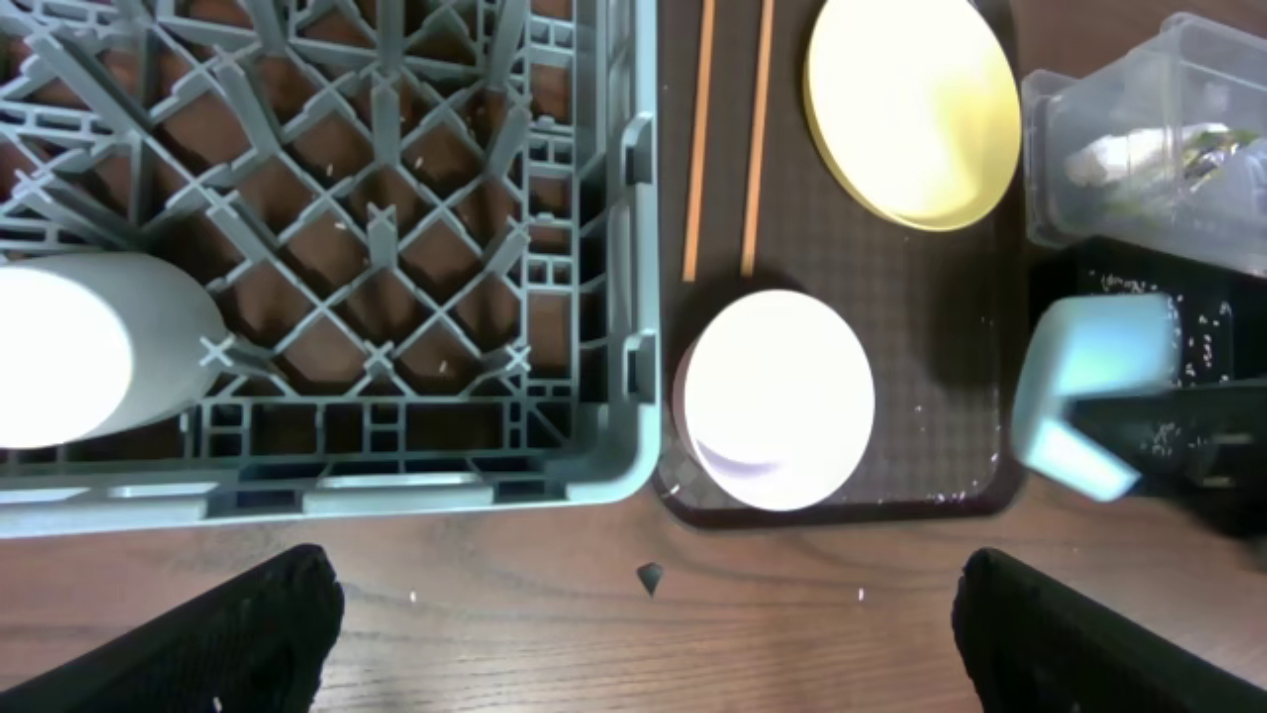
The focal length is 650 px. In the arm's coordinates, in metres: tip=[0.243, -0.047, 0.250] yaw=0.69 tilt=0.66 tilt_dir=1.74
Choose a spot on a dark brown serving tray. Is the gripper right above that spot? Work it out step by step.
Dark brown serving tray: at (925, 290)
Where the gripper would land: (481, 485)
Error right in the image: about 0.313 m
Error up in the image: about 0.120 m
Image right, in the arm's axes = (cos(yaw), sin(yaw)) = (cos(0.69), sin(0.69)) = (0.771, 0.637)
Image up, in the arm's axes = (-sin(yaw), cos(yaw)) = (-0.637, 0.771)
Move = error right * image right + error up * image up = 0.313 * (0.771, 0.637) + 0.120 * (-0.637, 0.771) = (0.165, 0.292) m
Target = tip + move = (0.243, -0.047) + (0.165, 0.292) = (0.408, 0.245) m
Distance to move = sqrt(0.165^2 + 0.292^2) = 0.335 m
Lined up (within 0.02 m)? 0.335 >= 0.02, so no
